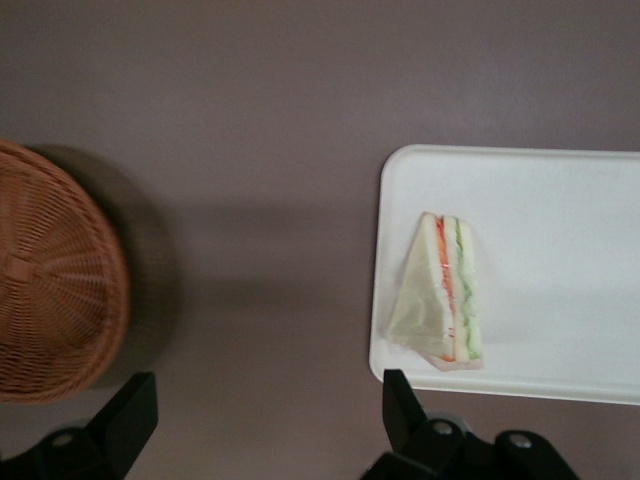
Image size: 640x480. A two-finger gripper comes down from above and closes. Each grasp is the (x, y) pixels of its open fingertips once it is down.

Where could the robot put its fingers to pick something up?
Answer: [[465, 375], [479, 292]]

